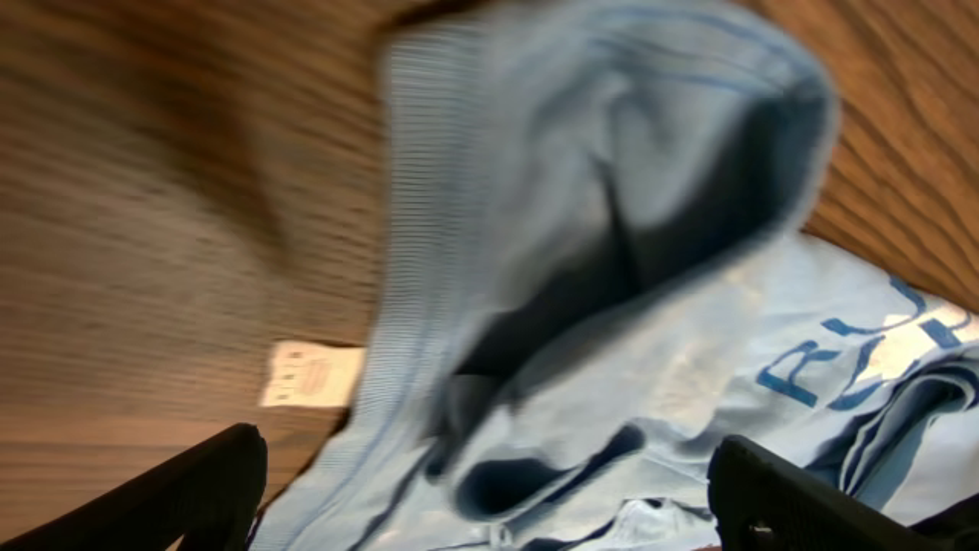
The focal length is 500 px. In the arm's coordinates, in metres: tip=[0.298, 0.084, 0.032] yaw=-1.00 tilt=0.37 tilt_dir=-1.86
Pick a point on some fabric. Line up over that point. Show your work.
Fabric: at (620, 322)
Spot straight below the gripper: (446, 297)
Offset right in the image ≈ 0.035 m
Offset up in the image ≈ 0.007 m, ignoring height (the point only appears below the landing spot because of the viewpoint)
Image right, in the arm's axes = (cos(yaw), sin(yaw)) = (cos(-1.00), sin(-1.00)) = (0.540, -0.841)
Image up, in the arm's axes = (-sin(yaw), cos(yaw)) = (0.841, 0.540)
Move = offset right · image right + offset up · image up = 0.035 · (0.540, -0.841) + 0.007 · (0.841, 0.540) = (0.025, -0.026) m
Target = tip + move = (0.298, 0.084) + (0.025, -0.026) = (0.323, 0.058) m
Distance to move = √(0.025² + (-0.026)²) = 0.036 m
Lined up before moving (within 0.02 m)? 0.036 ≥ 0.02, so no
